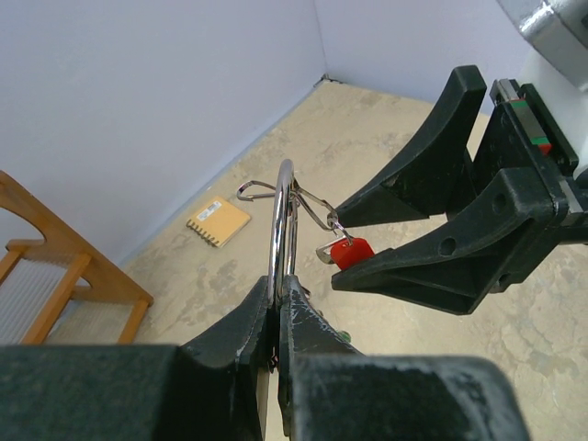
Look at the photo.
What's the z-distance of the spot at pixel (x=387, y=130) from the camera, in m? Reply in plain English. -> Along the camera's viewing axis, the spot at pixel (x=387, y=130) is 0.718 m out.
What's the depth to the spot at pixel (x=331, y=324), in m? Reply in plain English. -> The depth of the spot at pixel (x=331, y=324) is 0.493 m.
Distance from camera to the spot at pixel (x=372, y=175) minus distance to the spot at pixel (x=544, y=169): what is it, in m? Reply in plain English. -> The spot at pixel (x=372, y=175) is more remote from the camera than the spot at pixel (x=544, y=169) by 0.521 m.
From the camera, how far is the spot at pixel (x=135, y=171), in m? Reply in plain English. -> The spot at pixel (x=135, y=171) lies at roughly 0.648 m from the camera.
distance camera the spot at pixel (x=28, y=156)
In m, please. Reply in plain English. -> Judging by eye, the spot at pixel (x=28, y=156) is 0.518 m from the camera.
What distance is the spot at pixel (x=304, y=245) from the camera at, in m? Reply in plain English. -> The depth of the spot at pixel (x=304, y=245) is 0.588 m.
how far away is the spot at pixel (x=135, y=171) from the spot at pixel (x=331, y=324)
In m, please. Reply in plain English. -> The vector from the spot at pixel (x=331, y=324) to the spot at pixel (x=135, y=171) has a length of 0.443 m.
